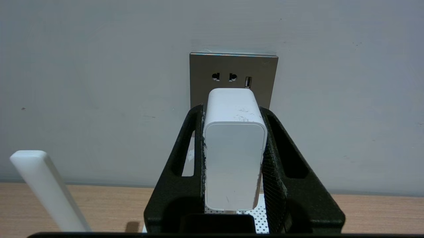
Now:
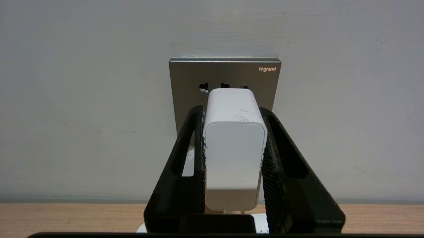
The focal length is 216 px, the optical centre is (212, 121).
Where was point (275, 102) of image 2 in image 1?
[273, 93]
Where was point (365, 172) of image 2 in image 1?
[353, 161]
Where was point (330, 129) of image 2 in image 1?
[320, 118]
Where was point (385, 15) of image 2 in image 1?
[359, 23]
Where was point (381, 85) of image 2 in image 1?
[361, 80]
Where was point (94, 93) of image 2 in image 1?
[125, 80]
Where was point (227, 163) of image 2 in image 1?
moved
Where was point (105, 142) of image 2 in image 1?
[129, 124]
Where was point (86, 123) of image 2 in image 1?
[115, 106]
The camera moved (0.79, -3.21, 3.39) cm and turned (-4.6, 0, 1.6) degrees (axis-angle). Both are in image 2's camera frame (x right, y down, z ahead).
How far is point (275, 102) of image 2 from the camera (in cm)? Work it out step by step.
Same point in image 1: (273, 93)
Lens distortion: small
Corrected for the turn = (273, 93) rotated by (4.6, 0, -1.6) degrees = (273, 73)
Disparity in y = 73 − 102 = -29 px
Pixels from centre = 73 − 121 = -48 px
Depth = (focal length × move down − pixels from centre × move ahead) / disparity = (216 × (-3.21) − (-48) × 3.39) / (-29) = (-693.36 − (-162.72)) / (-29) = -530.64 / (-29) = 18.3 cm
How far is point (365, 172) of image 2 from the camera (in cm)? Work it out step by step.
Same point in image 1: (353, 161)
Lens distortion: small
Corrected for the turn = (353, 161) rotated by (4.6, 0, -1.6) degrees = (352, 139)
Disparity in y = 139 − 172 = -33 px
Pixels from centre = 139 − 121 = 18 px
Depth = (focal length × move down − pixels from centre × move ahead) / disparity = (216 × (-3.21) − 18 × 3.39) / (-33) = (-693.36 − 61.02) / (-33) = -754.38 / (-33) = 22.9 cm
